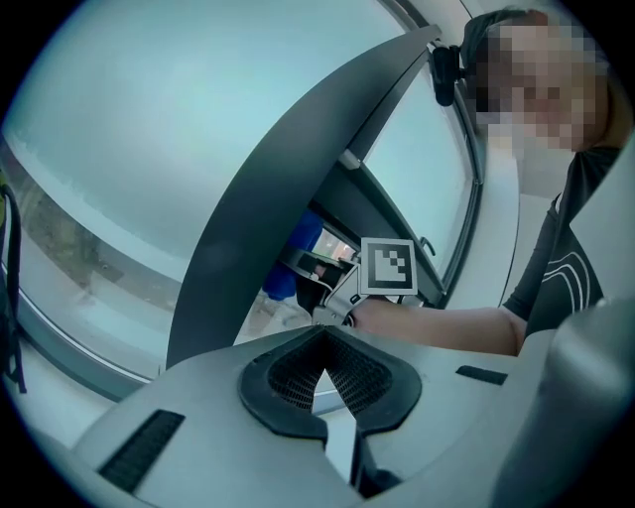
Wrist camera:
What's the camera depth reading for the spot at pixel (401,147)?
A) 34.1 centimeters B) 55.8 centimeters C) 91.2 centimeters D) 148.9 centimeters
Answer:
A
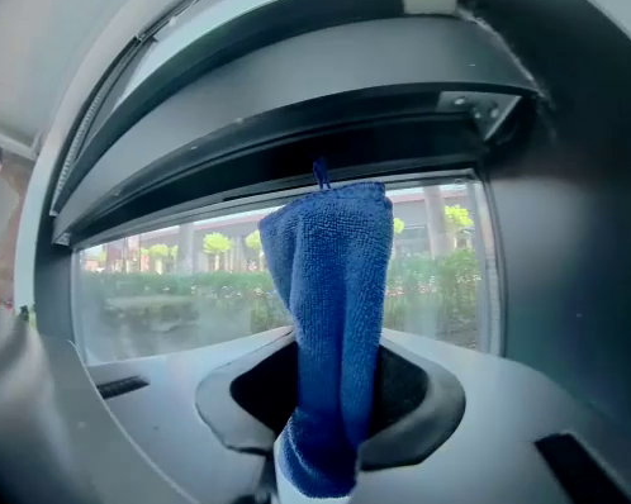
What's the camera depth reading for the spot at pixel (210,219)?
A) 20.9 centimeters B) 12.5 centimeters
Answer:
A
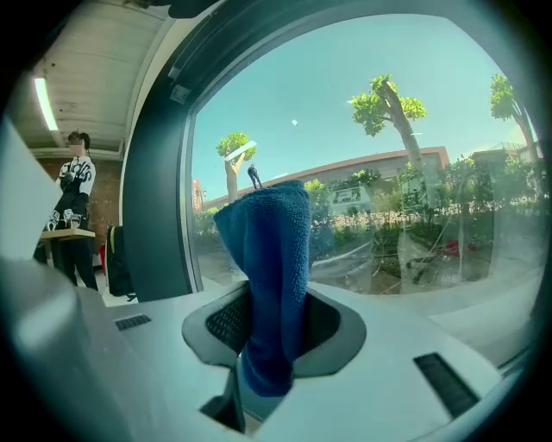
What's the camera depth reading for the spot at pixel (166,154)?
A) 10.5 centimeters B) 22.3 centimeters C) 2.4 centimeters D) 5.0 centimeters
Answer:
B
